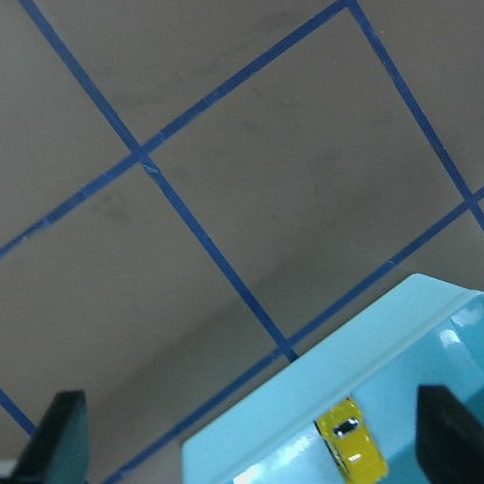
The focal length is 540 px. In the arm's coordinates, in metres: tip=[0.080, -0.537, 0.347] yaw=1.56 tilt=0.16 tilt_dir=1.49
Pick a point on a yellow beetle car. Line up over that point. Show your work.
Yellow beetle car: at (343, 430)
Going straight down, the gripper lands at: (162, 228)
Error right in the image: about 0.169 m
Error up in the image: about -0.203 m
Image right, in the arm's axes = (cos(yaw), sin(yaw)) = (cos(1.56), sin(1.56)) = (0.011, 1.000)
Image up, in the arm's axes = (-sin(yaw), cos(yaw)) = (-1.000, 0.011)
Move = error right * image right + error up * image up = 0.169 * (0.011, 1.000) + (-0.203) * (-1.000, 0.011) = (0.205, 0.167) m
Goal = tip + move = (0.080, -0.537) + (0.205, 0.167) = (0.285, -0.370) m
Distance to move = sqrt(0.205^2 + 0.167^2) = 0.264 m
Already lined up (within 0.02 m)? 0.264 >= 0.02, so no
